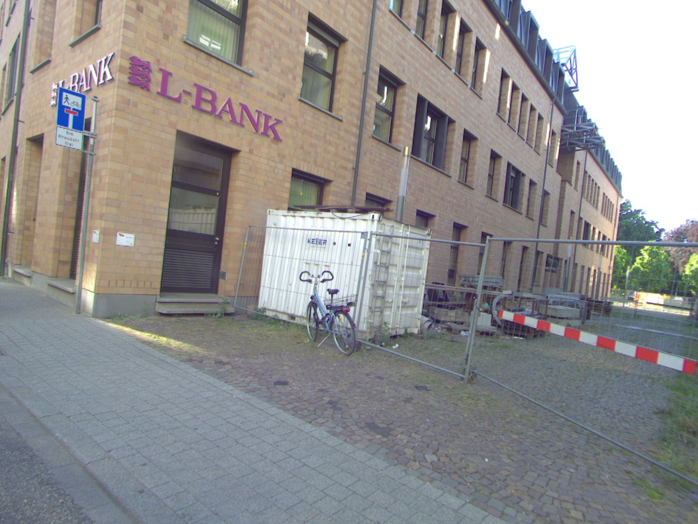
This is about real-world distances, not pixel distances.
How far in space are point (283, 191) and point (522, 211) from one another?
1767cm

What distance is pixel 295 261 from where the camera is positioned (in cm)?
919

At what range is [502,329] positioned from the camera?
42.8ft

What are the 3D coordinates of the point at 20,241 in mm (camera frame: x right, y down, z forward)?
(-8529, -498, 11504)

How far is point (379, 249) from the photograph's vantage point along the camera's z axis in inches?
321

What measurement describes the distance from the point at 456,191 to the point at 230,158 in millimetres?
10529

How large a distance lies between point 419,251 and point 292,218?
2.87m

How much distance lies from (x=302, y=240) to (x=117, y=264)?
3.46 metres

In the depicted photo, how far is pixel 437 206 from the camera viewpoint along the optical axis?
1652 centimetres

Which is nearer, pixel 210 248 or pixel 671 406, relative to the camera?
pixel 671 406

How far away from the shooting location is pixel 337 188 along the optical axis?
12.1m

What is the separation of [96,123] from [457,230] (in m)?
14.7

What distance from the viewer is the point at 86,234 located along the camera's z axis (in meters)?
8.10

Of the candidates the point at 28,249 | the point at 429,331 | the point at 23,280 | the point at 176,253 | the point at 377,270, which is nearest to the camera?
the point at 377,270

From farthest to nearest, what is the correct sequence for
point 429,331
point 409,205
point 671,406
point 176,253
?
point 409,205
point 429,331
point 176,253
point 671,406

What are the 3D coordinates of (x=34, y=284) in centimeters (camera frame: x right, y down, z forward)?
(-728, 50, 1022)

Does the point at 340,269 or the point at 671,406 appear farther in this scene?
the point at 340,269

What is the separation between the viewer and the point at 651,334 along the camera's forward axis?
16.4 m

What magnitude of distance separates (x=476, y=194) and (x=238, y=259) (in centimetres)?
1269

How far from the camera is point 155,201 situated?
836 cm

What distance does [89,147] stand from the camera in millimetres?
8085

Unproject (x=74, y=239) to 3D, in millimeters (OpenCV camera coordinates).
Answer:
(-6065, -485, 9744)

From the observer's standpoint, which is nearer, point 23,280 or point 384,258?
point 384,258
